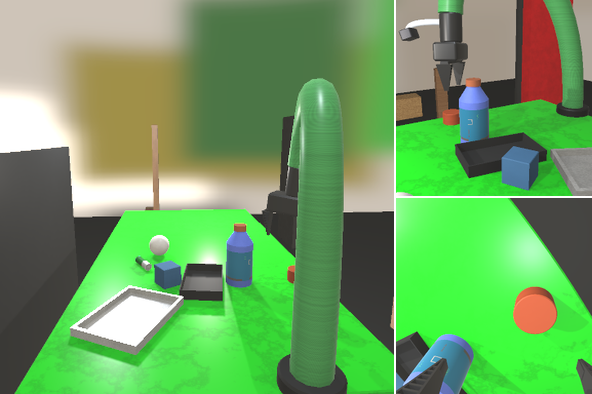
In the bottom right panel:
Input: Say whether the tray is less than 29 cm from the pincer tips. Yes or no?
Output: Yes
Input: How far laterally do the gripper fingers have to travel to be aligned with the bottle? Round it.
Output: 7 cm to the left
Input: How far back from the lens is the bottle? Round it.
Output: 21 cm
